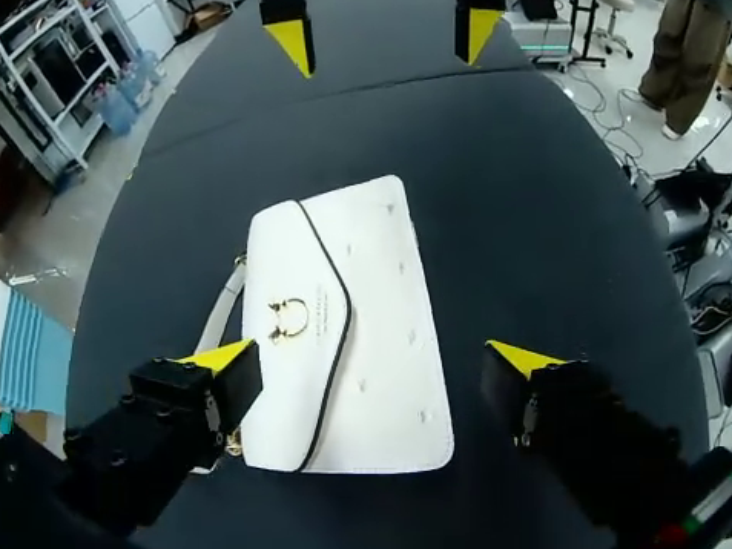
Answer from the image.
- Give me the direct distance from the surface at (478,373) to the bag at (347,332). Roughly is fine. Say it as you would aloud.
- Four inches.
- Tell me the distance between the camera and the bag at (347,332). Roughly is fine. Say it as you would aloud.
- Eight inches.
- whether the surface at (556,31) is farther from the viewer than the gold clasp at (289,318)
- Yes.
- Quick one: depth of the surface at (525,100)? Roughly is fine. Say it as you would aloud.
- Thirteen inches.
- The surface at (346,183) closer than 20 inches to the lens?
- Yes.
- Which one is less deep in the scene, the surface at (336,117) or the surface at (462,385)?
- The surface at (462,385).
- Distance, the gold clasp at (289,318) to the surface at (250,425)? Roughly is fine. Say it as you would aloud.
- Three inches.
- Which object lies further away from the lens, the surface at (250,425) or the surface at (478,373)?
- The surface at (478,373).
